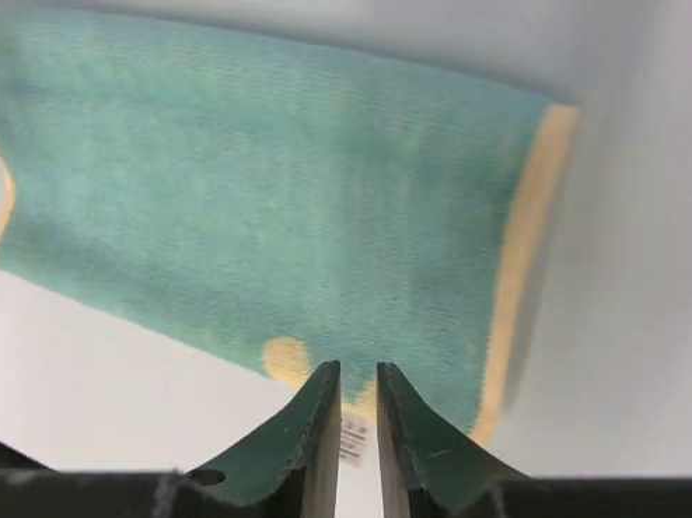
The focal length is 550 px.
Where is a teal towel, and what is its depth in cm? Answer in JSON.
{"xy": [287, 206], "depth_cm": 21.1}
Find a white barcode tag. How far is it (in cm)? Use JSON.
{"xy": [356, 427], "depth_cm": 23.8}
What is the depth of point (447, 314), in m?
0.20
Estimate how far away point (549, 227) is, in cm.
18.2
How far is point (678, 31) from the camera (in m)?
0.15
